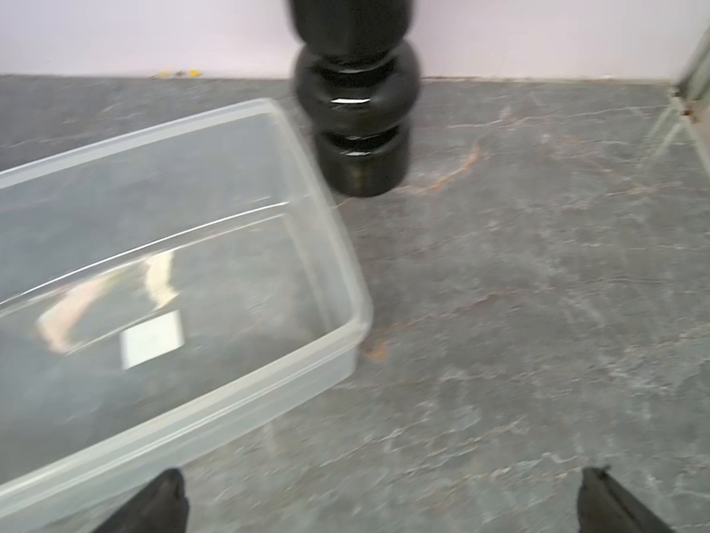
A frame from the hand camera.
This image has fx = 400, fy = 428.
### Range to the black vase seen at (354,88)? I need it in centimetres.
About 28.8 centimetres

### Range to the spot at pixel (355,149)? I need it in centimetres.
About 32.8 centimetres

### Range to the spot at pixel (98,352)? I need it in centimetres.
About 31.4 centimetres

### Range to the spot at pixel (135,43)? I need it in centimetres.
About 45.8 centimetres

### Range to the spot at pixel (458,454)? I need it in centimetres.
About 25.9 centimetres

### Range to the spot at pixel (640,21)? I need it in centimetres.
About 39.1 centimetres

